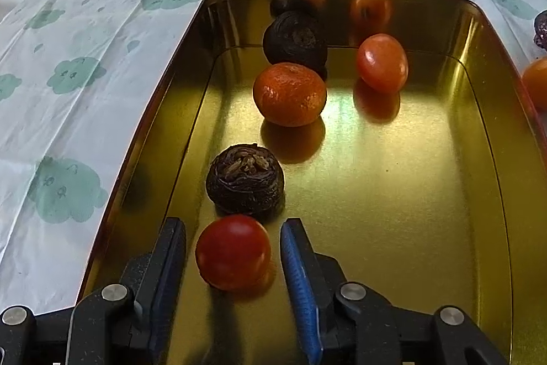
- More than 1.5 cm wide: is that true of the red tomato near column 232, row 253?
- Yes
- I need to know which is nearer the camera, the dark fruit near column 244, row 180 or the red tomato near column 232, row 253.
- The red tomato
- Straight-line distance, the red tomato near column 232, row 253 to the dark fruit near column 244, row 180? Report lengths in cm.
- Roughly 3.6 cm
